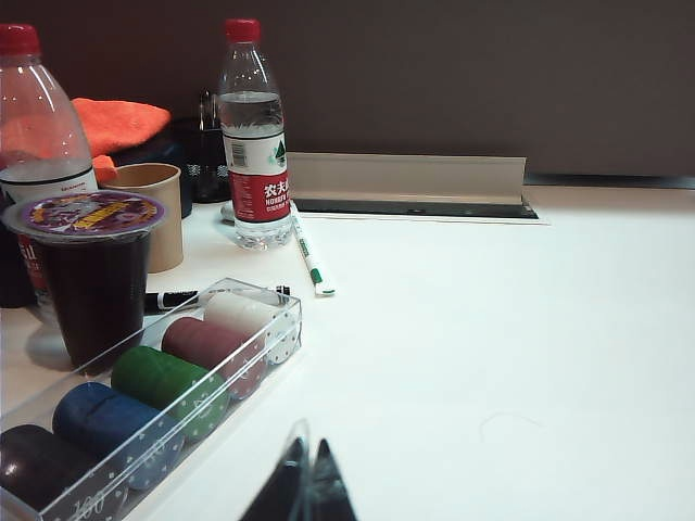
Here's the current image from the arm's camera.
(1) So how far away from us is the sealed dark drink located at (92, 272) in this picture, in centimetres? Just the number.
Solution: 31.9
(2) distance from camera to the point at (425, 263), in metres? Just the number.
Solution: 0.523
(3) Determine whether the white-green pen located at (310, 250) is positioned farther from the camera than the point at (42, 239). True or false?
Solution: true
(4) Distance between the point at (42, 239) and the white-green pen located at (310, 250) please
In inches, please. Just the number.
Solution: 10.9
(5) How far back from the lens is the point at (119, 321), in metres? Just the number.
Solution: 0.344
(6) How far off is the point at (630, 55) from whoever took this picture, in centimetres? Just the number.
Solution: 65.2
